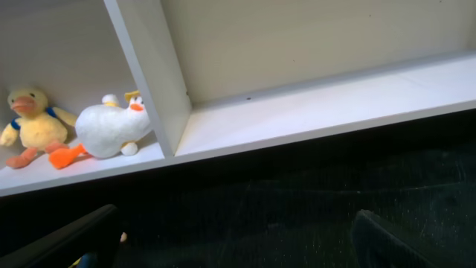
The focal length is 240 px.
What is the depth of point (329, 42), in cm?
44.6
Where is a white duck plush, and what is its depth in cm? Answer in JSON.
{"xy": [111, 127], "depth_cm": 33.3}
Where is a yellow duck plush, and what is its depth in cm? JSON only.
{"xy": [39, 126], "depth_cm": 40.2}
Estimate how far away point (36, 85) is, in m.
0.440
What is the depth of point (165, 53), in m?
0.367
